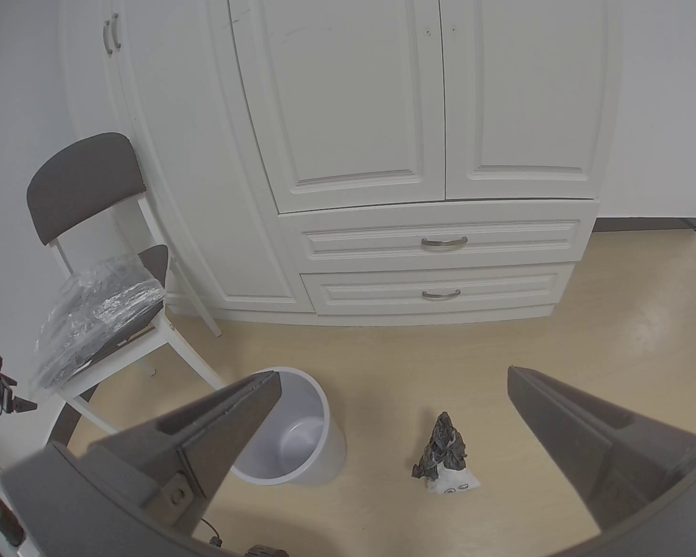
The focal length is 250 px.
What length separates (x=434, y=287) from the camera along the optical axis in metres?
0.659

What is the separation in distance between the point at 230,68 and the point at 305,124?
8.28 inches

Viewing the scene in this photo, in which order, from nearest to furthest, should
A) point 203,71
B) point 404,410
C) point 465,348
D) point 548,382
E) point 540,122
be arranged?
point 548,382 → point 540,122 → point 203,71 → point 404,410 → point 465,348

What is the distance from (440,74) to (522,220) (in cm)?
36.8

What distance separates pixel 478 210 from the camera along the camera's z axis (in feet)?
1.562

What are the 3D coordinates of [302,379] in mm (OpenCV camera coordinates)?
(-95, 203, 489)

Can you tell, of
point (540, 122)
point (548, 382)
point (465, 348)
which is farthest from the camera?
point (465, 348)

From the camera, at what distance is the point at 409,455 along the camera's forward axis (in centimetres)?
51.5

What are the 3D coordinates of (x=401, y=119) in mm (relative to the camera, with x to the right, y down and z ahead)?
(94, -301, 402)

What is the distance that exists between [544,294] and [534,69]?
61.3 cm

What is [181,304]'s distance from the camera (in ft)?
3.295

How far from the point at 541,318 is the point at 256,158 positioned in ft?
3.193

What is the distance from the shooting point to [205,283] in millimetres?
852

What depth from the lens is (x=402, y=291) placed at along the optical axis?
68.9 cm

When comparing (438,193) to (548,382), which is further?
(438,193)

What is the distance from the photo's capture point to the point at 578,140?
323 millimetres

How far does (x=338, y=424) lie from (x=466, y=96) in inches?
31.81

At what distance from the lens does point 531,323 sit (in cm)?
68.3

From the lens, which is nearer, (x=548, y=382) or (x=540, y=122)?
(x=548, y=382)

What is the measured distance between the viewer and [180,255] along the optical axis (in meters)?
0.785

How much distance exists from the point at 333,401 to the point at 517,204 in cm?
69.3

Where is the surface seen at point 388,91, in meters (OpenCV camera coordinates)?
(0.065, -0.342, 0.371)
